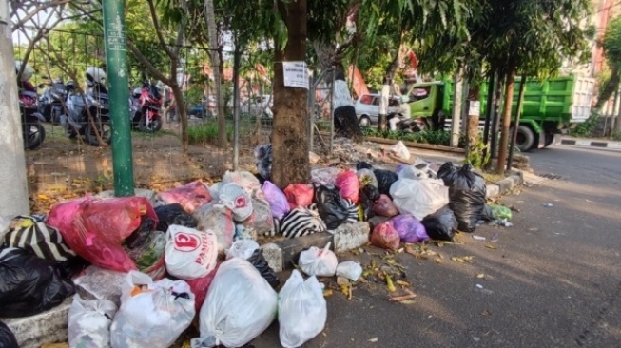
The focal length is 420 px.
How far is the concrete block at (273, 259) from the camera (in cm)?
333.0
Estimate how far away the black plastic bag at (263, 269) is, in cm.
292.2
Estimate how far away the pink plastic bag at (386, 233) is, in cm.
394.9
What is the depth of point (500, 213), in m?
4.988
